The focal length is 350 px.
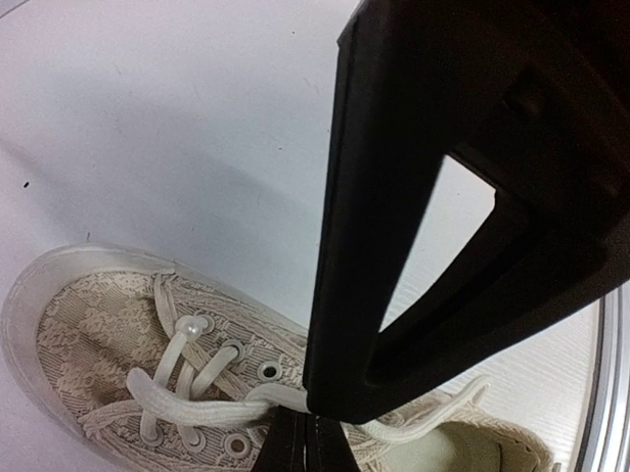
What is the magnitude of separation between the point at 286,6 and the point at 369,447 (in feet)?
1.28

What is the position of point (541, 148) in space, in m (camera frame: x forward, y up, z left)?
(0.037, 0.011, -0.029)

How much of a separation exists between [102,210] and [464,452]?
0.23 meters

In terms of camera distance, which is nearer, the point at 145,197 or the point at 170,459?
the point at 170,459

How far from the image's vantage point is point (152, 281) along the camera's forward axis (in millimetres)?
128

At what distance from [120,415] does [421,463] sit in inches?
4.86

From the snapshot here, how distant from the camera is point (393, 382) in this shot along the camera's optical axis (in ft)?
0.20

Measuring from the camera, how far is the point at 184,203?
19.5cm

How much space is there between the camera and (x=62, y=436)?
4.83 inches

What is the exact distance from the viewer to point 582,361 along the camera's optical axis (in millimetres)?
215

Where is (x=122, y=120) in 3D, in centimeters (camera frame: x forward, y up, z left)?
(21.0, 8.1, 13.5)

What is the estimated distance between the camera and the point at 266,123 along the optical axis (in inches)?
9.34

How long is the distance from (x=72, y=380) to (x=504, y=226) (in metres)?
0.15

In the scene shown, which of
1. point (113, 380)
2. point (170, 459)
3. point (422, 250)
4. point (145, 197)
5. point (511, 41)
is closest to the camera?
point (511, 41)

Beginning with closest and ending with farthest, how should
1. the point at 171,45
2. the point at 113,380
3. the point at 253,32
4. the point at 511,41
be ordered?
the point at 511,41 → the point at 113,380 → the point at 171,45 → the point at 253,32

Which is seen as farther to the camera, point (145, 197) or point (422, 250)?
point (422, 250)

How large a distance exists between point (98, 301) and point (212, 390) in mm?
58

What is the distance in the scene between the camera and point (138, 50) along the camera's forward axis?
0.24 metres

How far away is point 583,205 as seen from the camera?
0.04 meters

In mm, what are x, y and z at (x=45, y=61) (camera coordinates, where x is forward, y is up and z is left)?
(218, 154, 239)

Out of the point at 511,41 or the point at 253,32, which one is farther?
the point at 253,32

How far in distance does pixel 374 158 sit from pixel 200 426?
0.11 metres

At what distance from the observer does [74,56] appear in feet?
0.74
